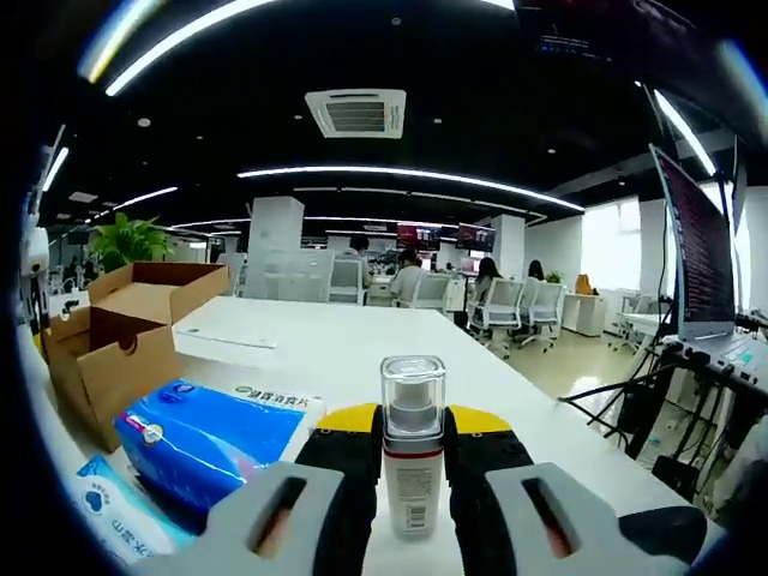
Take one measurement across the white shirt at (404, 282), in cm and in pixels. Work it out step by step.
Actual span: about 39.8 cm
Edge pixels: (398, 298), (411, 265)
Span in the image = sqrt((411 - 398)^2 + (298 - 265)^2) = 35 px
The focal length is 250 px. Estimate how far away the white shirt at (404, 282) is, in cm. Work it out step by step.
Depth = focal length * actual span / span in the image = 250 * 39.8 / 35 = 284.3 cm
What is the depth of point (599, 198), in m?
3.67
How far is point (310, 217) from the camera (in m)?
4.64
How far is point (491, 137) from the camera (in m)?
2.61
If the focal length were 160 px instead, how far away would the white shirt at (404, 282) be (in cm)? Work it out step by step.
Depth = focal length * actual span / span in the image = 160 * 39.8 / 35 = 181.9 cm
